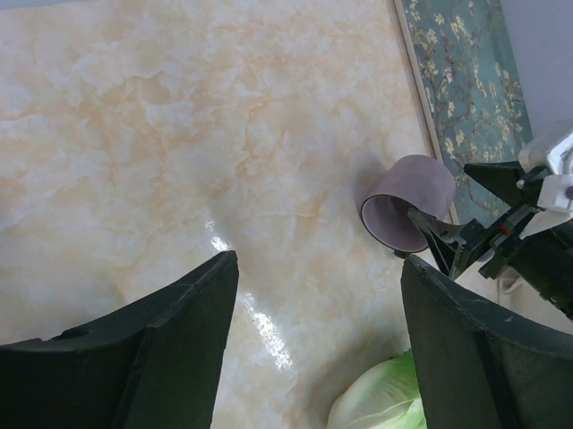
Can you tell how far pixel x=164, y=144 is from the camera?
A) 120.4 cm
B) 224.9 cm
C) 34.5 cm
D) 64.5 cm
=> C)
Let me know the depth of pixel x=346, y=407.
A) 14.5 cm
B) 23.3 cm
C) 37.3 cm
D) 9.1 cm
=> C)
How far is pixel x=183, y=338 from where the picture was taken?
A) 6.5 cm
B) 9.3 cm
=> B)
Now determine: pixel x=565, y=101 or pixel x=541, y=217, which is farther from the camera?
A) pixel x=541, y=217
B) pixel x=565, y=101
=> B)
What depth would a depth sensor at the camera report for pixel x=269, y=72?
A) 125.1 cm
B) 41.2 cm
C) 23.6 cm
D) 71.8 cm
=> B)
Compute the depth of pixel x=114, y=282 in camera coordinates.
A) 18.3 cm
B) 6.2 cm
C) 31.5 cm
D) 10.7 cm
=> C)
